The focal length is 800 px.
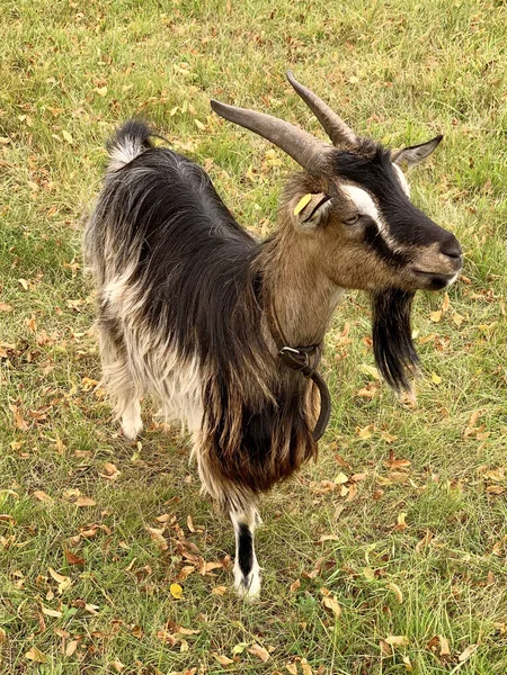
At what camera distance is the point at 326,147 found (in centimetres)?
257

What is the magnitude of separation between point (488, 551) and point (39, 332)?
2.76 meters

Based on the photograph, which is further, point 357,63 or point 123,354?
point 357,63

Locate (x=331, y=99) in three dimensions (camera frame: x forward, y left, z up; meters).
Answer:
(6.41, -0.63, 1.91)

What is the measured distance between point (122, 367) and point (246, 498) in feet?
3.47

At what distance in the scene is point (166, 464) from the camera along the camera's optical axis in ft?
13.7

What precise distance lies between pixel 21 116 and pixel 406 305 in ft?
14.1

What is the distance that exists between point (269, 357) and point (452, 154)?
349 cm

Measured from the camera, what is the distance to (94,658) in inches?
130

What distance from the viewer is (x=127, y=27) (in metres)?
7.17

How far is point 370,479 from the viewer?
4.05 metres

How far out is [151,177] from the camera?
3668 millimetres

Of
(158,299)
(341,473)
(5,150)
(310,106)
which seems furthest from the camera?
(5,150)

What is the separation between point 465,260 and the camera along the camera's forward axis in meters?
5.14

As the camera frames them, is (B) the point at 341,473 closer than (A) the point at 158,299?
No

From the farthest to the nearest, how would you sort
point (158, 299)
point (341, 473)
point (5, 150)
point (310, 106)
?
1. point (5, 150)
2. point (341, 473)
3. point (158, 299)
4. point (310, 106)

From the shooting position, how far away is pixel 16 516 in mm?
3750

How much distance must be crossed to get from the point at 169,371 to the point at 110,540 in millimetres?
931

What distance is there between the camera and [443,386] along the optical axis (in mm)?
4477

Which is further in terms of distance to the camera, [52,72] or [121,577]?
[52,72]

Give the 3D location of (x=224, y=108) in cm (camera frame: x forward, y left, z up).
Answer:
(262, 9, 75)

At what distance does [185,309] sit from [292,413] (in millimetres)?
614

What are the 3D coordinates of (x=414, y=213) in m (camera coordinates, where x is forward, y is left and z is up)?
(2.48, -0.50, 0.39)
